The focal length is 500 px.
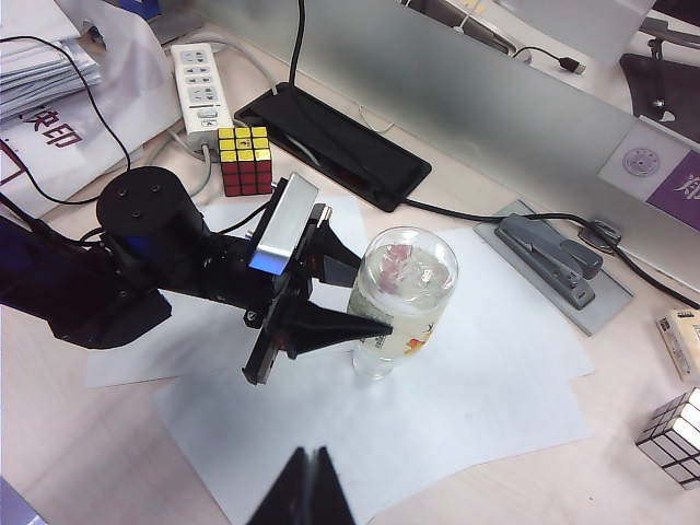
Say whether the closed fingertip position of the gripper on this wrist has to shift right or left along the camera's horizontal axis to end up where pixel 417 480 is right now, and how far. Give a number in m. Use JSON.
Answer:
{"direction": "right", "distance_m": 0.063}

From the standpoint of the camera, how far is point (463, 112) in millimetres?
642

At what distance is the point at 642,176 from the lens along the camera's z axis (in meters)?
0.550

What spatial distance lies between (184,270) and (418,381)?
0.252 meters

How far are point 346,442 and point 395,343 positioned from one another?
0.411 ft

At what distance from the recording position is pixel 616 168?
0.563m

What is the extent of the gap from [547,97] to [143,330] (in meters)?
0.482

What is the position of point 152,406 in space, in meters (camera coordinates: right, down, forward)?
(-0.185, 0.132, 0.454)

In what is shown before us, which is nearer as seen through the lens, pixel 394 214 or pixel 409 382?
pixel 409 382

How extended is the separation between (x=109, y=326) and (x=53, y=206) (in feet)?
0.821

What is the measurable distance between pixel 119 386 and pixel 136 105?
1.098 feet

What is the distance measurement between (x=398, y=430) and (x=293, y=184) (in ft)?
0.866

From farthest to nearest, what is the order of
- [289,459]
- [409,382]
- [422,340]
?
[409,382] > [289,459] > [422,340]

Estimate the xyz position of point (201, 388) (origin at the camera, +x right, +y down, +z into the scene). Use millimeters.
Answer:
(-145, 120, 468)

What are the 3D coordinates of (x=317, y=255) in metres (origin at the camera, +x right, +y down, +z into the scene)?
(-0.032, -0.005, 0.408)

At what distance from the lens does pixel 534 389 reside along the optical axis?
0.510 metres

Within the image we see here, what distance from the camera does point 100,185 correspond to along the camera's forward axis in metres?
0.584

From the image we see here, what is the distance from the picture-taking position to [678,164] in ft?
1.699

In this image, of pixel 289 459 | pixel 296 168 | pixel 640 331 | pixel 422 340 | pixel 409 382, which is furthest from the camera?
pixel 296 168

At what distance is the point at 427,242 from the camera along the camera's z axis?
345 mm

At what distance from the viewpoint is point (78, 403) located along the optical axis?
17.64 inches

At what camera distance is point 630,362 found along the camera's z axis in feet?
1.785

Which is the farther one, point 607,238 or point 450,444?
point 607,238

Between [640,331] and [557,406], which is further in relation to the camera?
[640,331]

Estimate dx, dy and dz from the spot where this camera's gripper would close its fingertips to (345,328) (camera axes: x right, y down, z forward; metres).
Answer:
(0.000, 0.013, 0.275)

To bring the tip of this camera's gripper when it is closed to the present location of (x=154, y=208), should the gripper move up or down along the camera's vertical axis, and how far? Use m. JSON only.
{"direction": "up", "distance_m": 0.074}

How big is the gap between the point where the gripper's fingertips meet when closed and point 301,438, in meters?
0.381
